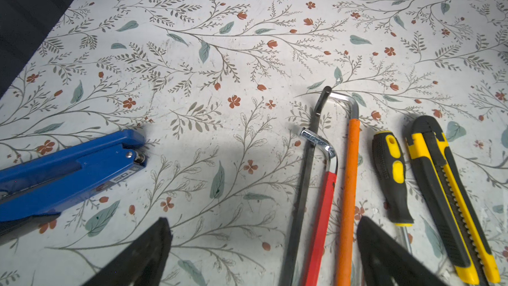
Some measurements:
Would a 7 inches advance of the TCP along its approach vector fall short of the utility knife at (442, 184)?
no
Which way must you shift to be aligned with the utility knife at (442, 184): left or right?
right
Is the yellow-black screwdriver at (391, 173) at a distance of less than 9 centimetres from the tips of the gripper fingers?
no
